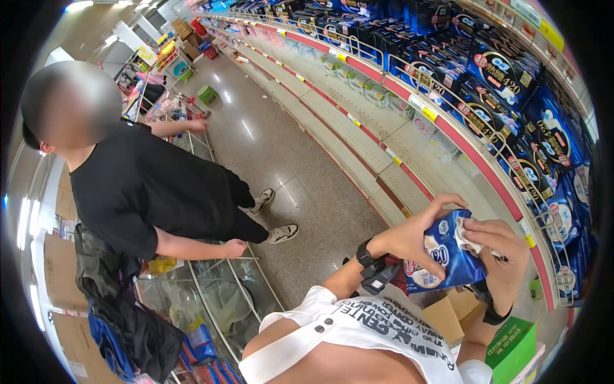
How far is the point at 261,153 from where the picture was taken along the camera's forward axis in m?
1.88

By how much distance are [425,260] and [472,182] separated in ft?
1.84

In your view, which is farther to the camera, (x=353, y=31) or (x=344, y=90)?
(x=344, y=90)

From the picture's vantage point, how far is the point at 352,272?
1.050ft

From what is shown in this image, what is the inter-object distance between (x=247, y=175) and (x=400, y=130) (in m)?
1.45

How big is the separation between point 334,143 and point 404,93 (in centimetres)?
104.2

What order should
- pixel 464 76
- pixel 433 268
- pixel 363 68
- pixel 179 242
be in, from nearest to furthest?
pixel 433 268, pixel 464 76, pixel 363 68, pixel 179 242

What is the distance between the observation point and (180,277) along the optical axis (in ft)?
3.56

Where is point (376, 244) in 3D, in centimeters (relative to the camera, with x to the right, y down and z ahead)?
(10.9, 8.3, 27.7)

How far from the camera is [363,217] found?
138.4cm

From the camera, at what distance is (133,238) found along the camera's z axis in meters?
0.41

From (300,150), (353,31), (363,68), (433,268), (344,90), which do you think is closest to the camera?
(433,268)

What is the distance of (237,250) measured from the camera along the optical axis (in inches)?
29.80

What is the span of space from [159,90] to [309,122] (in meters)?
1.99

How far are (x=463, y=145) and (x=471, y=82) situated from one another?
0.14 meters

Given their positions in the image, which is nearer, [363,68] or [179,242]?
[363,68]

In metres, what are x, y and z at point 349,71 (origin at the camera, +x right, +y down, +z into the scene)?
(0.193, -0.513, 0.725)

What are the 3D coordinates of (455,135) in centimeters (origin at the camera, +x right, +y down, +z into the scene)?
(31.3, -11.3, 30.9)

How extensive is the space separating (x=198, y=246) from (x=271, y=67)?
5.272 ft

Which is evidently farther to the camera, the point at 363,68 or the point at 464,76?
the point at 363,68

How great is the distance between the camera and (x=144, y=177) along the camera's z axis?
425 mm

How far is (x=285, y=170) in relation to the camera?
1743 millimetres

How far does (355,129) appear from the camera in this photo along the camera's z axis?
1.06 metres
